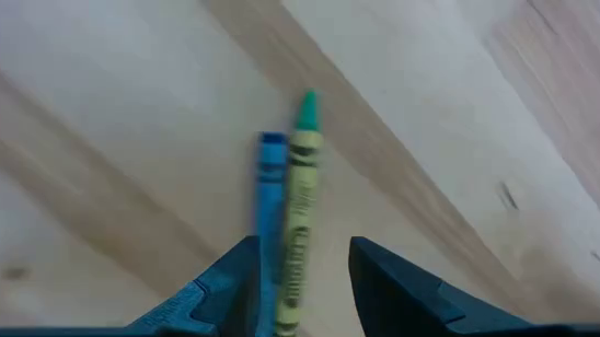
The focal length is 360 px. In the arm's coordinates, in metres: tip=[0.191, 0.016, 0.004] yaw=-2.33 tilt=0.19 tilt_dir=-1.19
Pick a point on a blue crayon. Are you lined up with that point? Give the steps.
Blue crayon: pixel (273, 140)
Spot straight below the gripper: (310, 244)
Error right in the image ≈ -0.013 m
Error up in the image ≈ 0.035 m
Image right, in the arm's axes = (cos(yaw), sin(yaw)) = (cos(-2.33), sin(-2.33)) = (-0.688, -0.725)
Image up, in the arm's axes = (-sin(yaw), cos(yaw)) = (0.725, -0.688)
Move = error right × image right + error up × image up = -0.013 × (-0.688, -0.725) + 0.035 × (0.725, -0.688) = (0.034, -0.015) m
Target = tip + move = (0.191, 0.016) + (0.034, -0.015) = (0.225, 0.001) m
Length of the move = √(0.034² + (-0.015)²) = 0.037 m
Lined up (within 0.02 m)? 0.037 ≥ 0.02, so no
